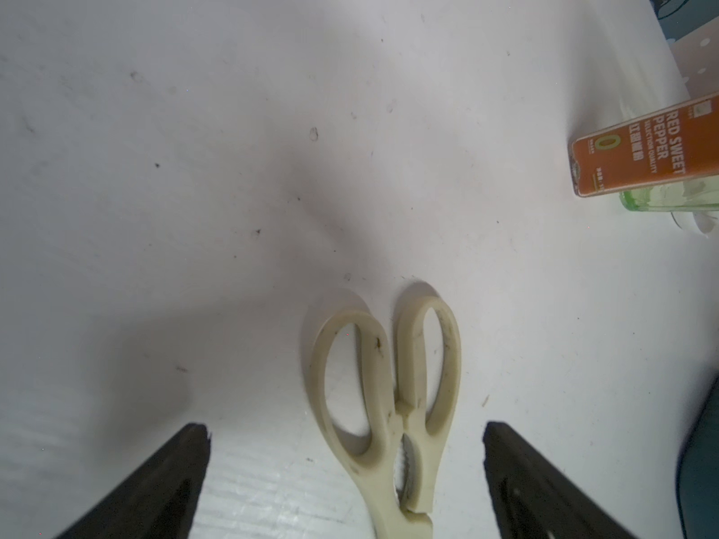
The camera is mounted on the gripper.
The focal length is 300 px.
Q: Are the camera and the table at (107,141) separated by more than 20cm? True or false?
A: False.
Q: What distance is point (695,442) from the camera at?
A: From the viewpoint of this photo, point (695,442) is 35.7cm away.
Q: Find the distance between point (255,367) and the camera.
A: The camera sees point (255,367) at a depth of 11.7cm.
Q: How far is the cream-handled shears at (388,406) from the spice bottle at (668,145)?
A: The estimated distance from the spice bottle at (668,145) to the cream-handled shears at (388,406) is 22.4cm.
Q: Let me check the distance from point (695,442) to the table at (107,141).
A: distance from point (695,442) to the table at (107,141) is roughly 57.0cm
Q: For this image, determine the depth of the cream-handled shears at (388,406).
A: The camera sees the cream-handled shears at (388,406) at a depth of 13.6cm.
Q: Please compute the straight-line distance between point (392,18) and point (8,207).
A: The 3D distance between point (392,18) and point (8,207) comes to 17.1cm.
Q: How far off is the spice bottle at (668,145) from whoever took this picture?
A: The distance from the camera to the spice bottle at (668,145) is 19.2cm.
